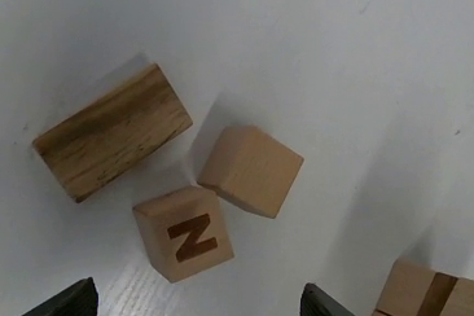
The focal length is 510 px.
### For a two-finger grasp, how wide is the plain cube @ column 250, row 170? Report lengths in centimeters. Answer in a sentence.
The real width of the plain cube @ column 250, row 170 is roughly 3.8 cm.

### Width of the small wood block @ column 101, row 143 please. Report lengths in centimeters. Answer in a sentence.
The breadth of the small wood block @ column 101, row 143 is about 2.8 cm.

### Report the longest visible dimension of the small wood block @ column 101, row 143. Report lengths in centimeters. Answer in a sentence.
From one end to the other, the small wood block @ column 101, row 143 is roughly 5.8 cm.

